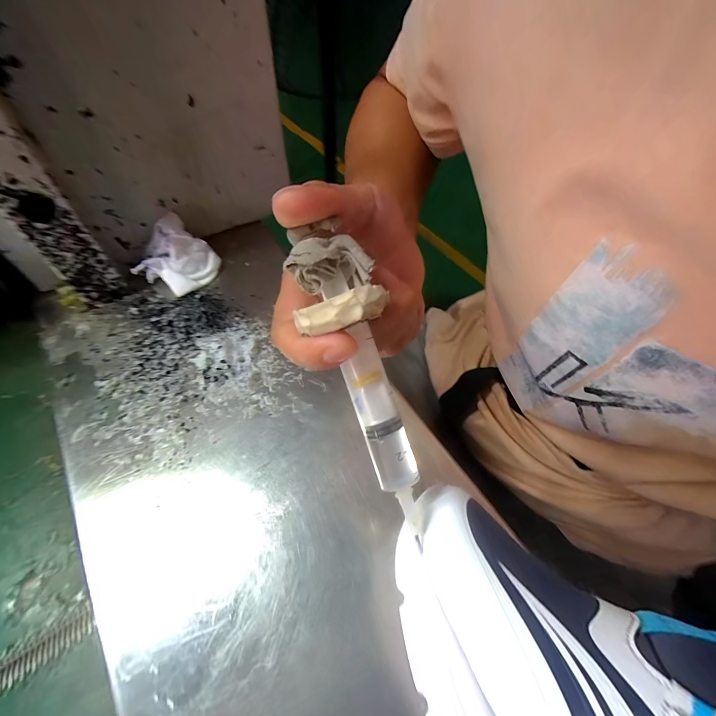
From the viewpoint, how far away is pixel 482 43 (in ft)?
0.589

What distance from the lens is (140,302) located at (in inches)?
12.83

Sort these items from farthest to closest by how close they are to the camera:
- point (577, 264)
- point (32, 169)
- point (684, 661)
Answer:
point (32, 169) > point (577, 264) > point (684, 661)

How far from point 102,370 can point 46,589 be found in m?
0.154

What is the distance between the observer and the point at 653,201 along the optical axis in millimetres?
151

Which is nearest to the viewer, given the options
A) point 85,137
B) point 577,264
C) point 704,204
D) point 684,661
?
point 684,661

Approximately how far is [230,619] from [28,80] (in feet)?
1.205

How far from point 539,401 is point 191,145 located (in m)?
0.374

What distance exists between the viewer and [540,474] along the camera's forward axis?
0.324m

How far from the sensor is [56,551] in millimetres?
238

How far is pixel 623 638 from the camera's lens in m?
0.118

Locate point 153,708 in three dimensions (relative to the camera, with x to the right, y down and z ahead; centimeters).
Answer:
(-10.6, 18.1, 17.7)

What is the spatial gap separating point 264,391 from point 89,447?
128 mm

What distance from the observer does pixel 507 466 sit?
0.342m

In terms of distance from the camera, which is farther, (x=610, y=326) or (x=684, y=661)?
(x=610, y=326)

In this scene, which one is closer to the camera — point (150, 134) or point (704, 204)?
point (704, 204)

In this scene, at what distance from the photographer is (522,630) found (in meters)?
0.118

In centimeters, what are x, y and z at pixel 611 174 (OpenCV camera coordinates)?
(11.4, -8.2, 15.3)

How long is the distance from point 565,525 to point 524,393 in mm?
149

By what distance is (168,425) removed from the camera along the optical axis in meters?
0.260

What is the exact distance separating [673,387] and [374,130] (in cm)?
27.4

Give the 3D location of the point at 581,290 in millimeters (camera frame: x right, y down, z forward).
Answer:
(119, -36, 181)

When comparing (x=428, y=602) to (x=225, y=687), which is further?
(x=225, y=687)
